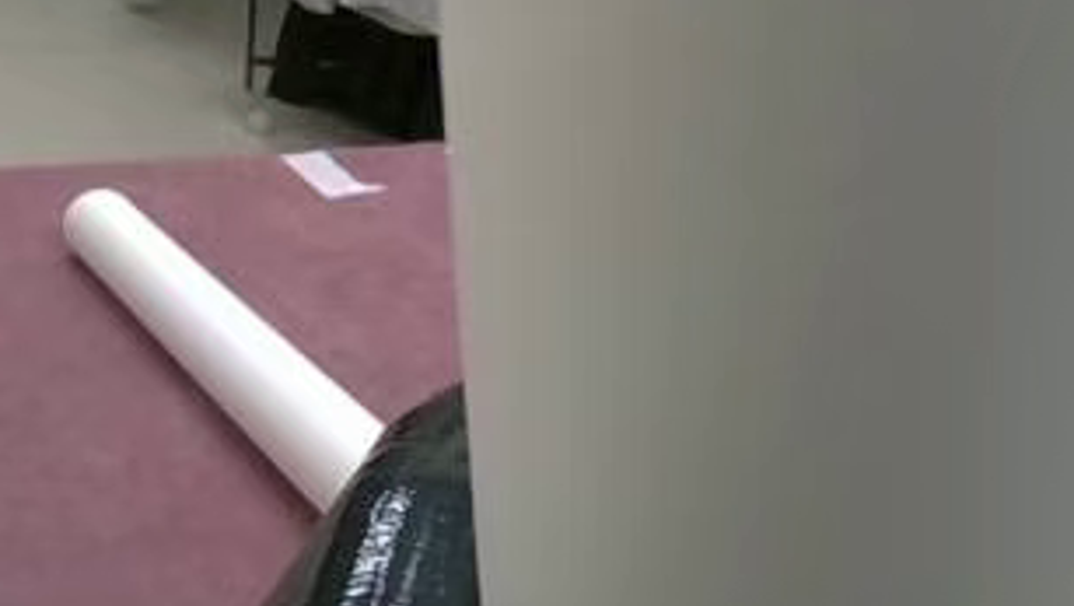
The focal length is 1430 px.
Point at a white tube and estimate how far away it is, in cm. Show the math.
Pixel: (292, 408)
Opposite edges: (187, 367), (247, 307)
Apparent size = sqrt((247 - 187)^2 + (367 - 307)^2) = 85 px
True size ≈ 2.7 cm
Depth = focal length * true size / apparent size = 1430 * 2.7 / 85 = 45.4 cm
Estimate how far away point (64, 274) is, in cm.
50.6
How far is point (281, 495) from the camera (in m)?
0.43
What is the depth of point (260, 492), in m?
0.43
